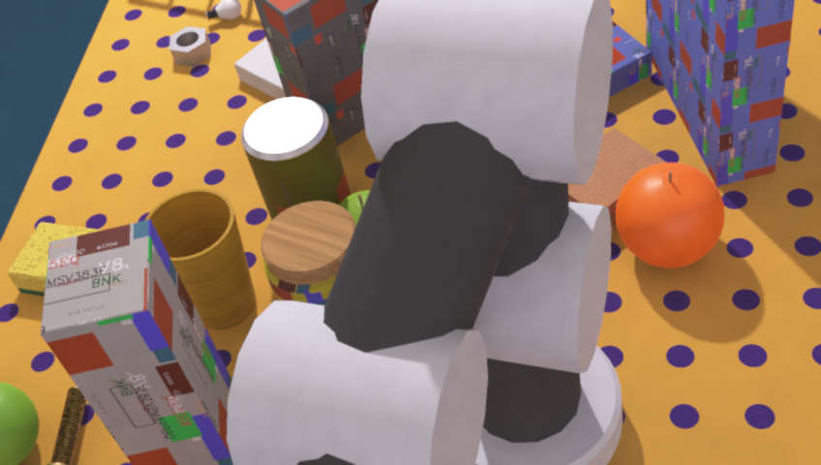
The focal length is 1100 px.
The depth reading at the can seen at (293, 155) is 88.4 cm.
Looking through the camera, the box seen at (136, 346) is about 68.3 cm away.
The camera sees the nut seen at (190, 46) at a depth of 114.7 cm.
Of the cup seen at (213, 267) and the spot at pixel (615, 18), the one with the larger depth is the spot at pixel (615, 18).
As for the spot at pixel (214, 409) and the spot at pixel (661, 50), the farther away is the spot at pixel (661, 50).
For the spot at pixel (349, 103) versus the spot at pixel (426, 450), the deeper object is the spot at pixel (349, 103).
